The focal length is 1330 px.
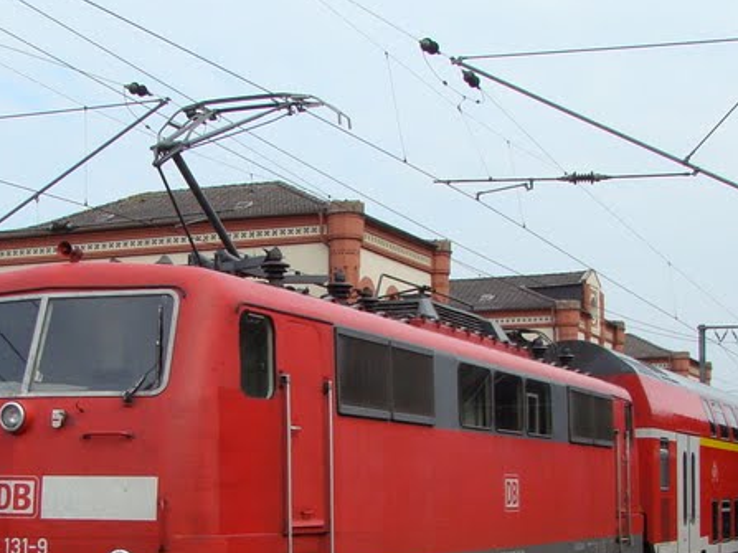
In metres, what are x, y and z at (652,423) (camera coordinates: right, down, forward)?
(4.29, 2.24, 20.31)

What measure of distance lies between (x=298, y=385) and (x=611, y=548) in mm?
9713

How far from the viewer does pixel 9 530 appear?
326 inches

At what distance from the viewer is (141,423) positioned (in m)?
8.16

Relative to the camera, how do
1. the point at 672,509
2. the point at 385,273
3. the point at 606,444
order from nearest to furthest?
the point at 606,444 → the point at 672,509 → the point at 385,273

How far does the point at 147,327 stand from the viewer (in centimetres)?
851

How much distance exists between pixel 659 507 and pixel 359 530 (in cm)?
1125

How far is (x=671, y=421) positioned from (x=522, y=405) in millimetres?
7696

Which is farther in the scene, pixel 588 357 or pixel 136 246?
pixel 136 246

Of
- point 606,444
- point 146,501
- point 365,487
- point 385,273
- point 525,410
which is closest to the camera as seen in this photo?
point 146,501

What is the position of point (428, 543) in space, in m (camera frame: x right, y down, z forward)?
(0.52, 2.34, 11.52)

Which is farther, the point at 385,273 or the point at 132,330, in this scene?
the point at 385,273

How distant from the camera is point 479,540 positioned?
12761mm

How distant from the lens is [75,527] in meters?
8.11

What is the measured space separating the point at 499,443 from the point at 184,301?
18.7 feet

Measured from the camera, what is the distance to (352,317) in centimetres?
1034

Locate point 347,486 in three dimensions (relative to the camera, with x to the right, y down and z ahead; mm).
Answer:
(-160, 1588, 9973)

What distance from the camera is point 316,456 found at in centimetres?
952

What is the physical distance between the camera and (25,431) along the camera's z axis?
8.40m

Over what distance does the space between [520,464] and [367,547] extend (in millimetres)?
4064

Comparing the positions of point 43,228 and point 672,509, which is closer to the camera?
point 672,509

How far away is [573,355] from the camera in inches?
766

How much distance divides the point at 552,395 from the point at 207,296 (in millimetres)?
7571
